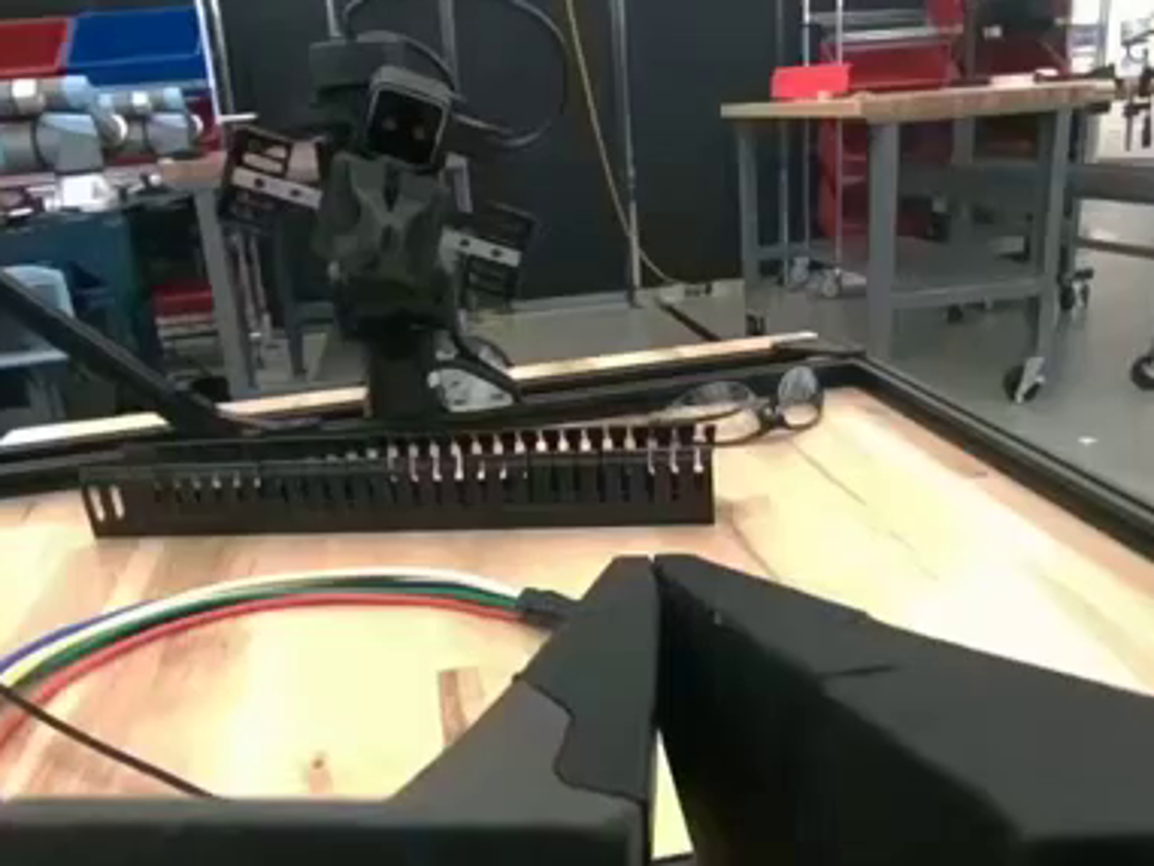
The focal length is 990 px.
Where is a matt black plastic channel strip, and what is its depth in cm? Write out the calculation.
Position in the image: (601, 476)
Opposite edges: (83, 487), (709, 473)
Size in pixels = √((709 - 83)² + (487 - 473)²) = 626 px
Physical size ≈ 40.5 cm
Distance = focal length · physical size / size in pixels = 990 · 40.5 / 626 = 64.0 cm
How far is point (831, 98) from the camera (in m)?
3.280
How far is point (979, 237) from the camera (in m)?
3.761
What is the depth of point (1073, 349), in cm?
364.5
